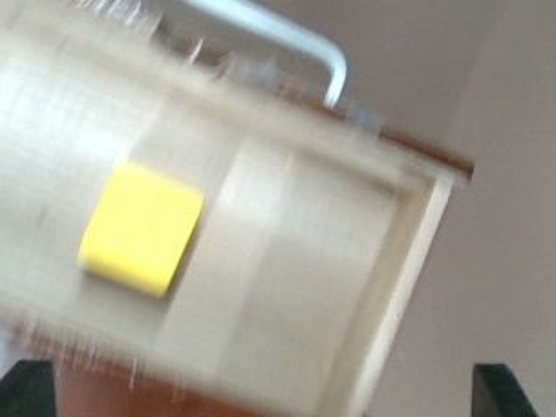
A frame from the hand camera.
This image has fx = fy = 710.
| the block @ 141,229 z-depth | 39.6 centimetres |
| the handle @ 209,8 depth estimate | 52.8 centimetres |
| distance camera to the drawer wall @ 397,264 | 40.7 centimetres |
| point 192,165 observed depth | 41.8 centimetres |
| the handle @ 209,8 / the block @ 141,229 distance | 21.1 centimetres |
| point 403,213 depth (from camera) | 42.6 centimetres |
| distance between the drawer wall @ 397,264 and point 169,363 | 14.3 centimetres |
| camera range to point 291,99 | 37.7 centimetres |
